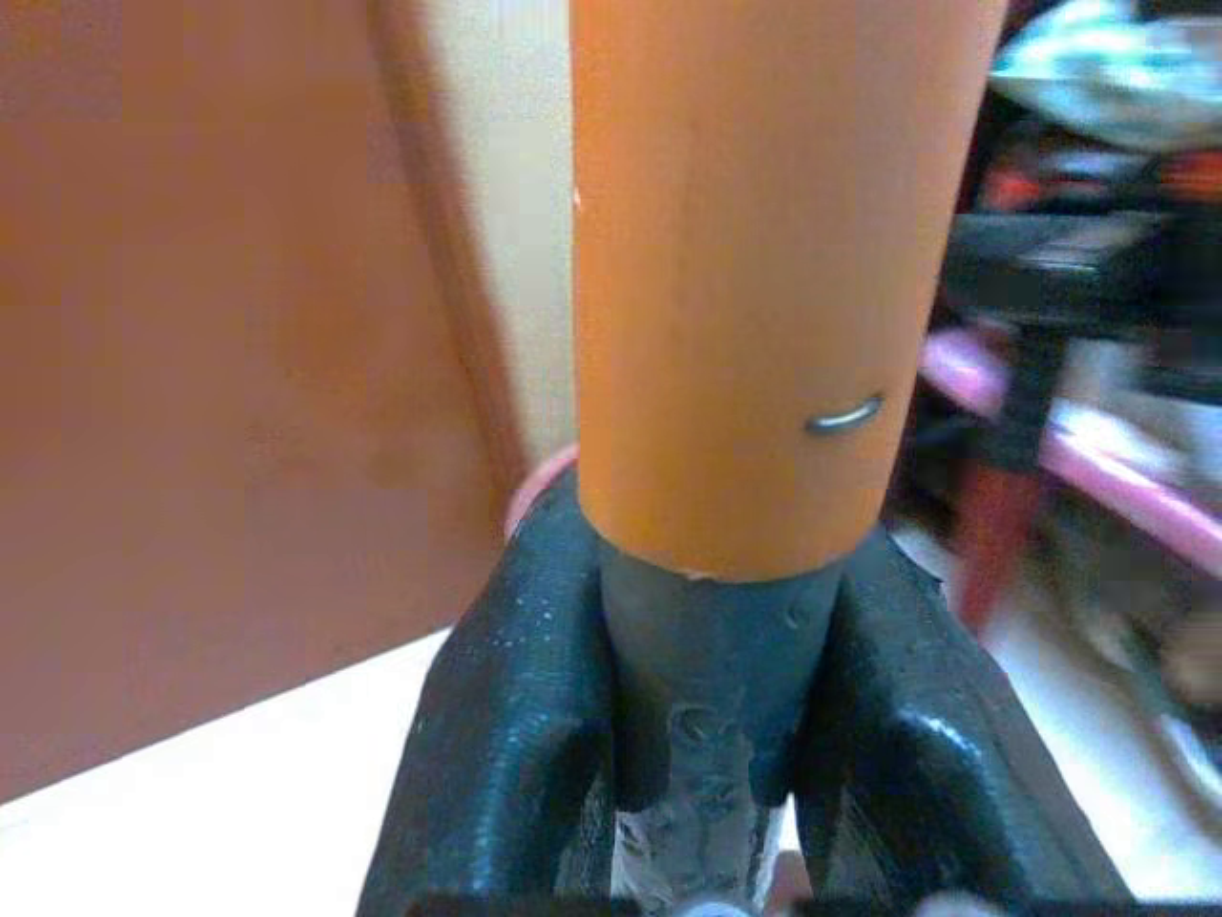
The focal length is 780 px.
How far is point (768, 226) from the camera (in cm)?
5.0
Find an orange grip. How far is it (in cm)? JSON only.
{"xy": [770, 148], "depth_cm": 4.8}
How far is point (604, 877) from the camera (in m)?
0.071
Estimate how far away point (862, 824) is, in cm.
6.2
